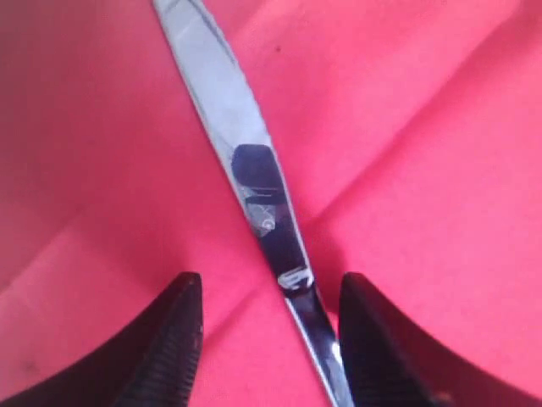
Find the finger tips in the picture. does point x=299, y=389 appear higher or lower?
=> lower
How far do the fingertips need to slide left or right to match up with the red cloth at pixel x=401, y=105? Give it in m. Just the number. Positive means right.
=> +0.038
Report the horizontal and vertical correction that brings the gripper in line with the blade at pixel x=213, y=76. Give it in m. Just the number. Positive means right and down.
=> [-0.015, -0.059]
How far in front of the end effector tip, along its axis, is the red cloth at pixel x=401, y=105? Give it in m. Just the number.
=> 0.015
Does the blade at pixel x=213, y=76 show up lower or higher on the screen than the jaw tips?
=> higher
